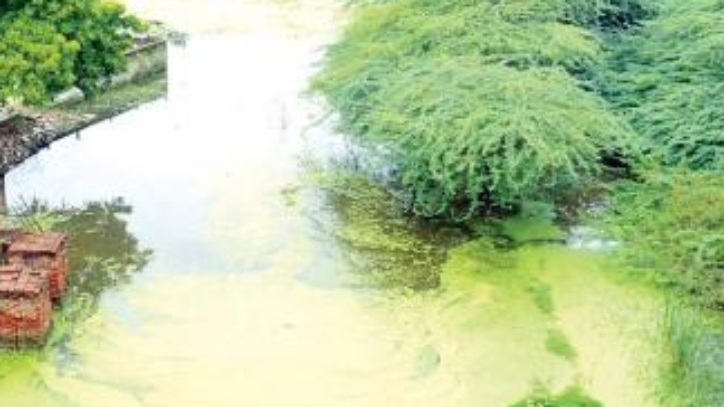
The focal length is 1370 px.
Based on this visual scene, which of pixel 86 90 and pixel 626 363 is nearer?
pixel 626 363

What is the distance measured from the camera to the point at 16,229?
2394 cm

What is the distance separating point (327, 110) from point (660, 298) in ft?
31.3

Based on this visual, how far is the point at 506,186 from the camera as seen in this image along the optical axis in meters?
24.6

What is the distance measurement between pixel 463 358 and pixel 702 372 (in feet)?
11.3

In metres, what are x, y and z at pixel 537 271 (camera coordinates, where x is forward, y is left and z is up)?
(23.73, -3.05, -1.19)

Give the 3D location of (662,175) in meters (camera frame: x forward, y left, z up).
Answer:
(26.56, -5.82, 0.53)

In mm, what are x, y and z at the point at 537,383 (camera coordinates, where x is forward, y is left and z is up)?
(19487, -2523, -2585)

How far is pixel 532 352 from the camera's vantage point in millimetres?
20500

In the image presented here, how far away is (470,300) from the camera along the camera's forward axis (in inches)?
878

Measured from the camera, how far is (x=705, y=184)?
81.9 ft

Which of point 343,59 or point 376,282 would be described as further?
point 343,59

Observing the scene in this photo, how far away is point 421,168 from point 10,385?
9.28 m

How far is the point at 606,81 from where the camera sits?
100 feet

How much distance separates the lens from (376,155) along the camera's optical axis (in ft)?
94.5

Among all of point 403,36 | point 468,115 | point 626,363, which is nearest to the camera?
point 626,363

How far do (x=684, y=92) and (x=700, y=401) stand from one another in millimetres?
11215

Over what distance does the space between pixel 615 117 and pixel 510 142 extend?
4.05m

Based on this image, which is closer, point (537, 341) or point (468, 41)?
point (537, 341)

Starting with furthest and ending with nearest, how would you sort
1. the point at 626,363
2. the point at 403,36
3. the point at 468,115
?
the point at 403,36 > the point at 468,115 > the point at 626,363

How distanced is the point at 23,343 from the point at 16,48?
8.76 meters

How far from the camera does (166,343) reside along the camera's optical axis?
2020 centimetres

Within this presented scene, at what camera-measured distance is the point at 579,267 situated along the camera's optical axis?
24.0 metres
